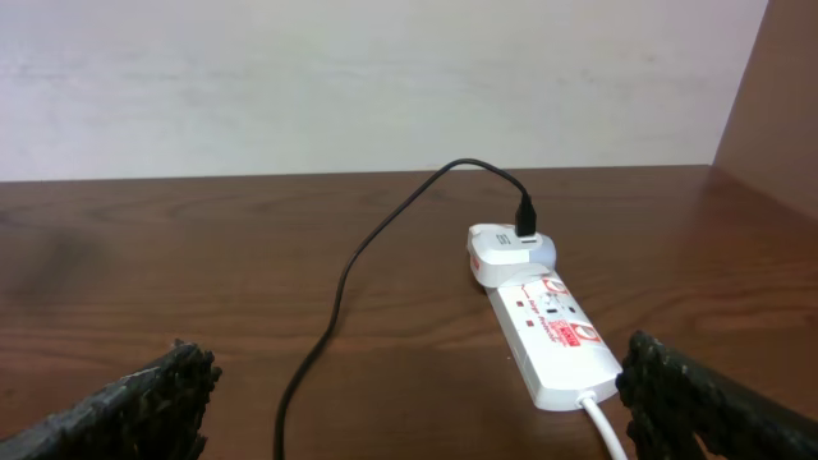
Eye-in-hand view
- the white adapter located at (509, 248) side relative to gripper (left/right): right
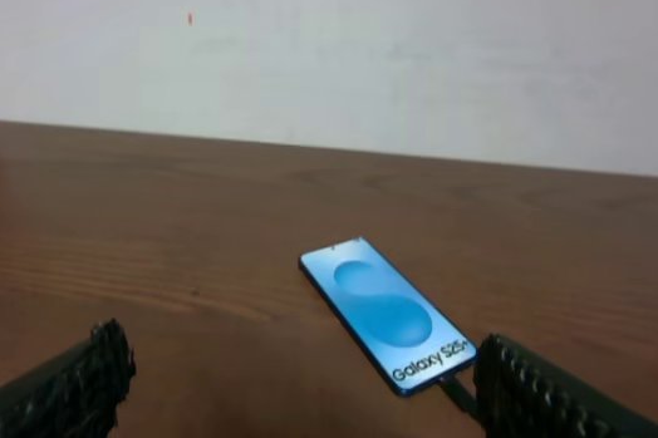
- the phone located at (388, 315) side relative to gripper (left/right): right
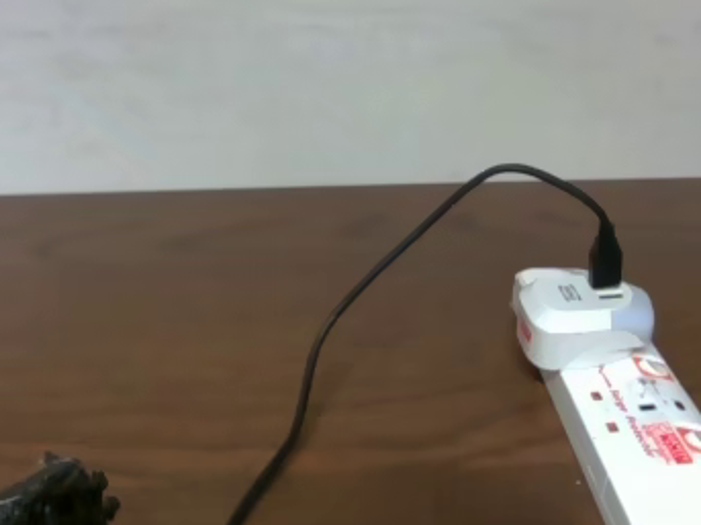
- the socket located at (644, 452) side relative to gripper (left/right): right
